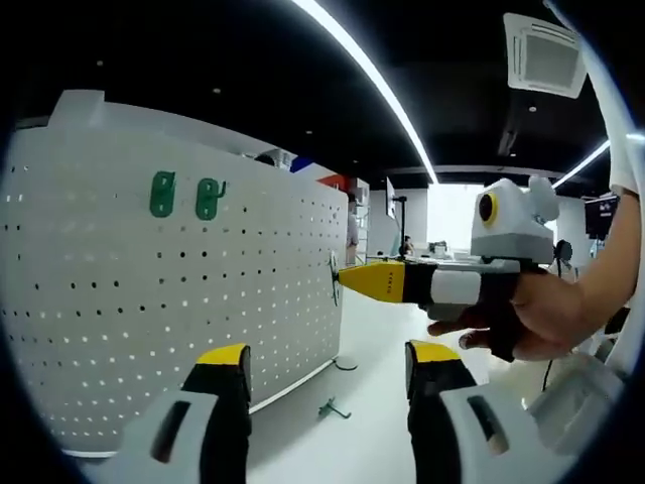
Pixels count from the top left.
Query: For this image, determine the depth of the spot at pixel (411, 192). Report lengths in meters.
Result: 5.19 meters or so.
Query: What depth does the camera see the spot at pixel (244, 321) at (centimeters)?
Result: 25 centimeters.
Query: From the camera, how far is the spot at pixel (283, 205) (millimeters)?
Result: Roughly 293 millimeters.
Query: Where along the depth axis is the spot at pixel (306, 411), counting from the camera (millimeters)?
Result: The depth is 269 millimeters.
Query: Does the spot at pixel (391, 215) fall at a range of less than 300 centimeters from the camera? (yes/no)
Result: yes
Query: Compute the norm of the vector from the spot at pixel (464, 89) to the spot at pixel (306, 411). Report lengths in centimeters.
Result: I get 327 centimeters.
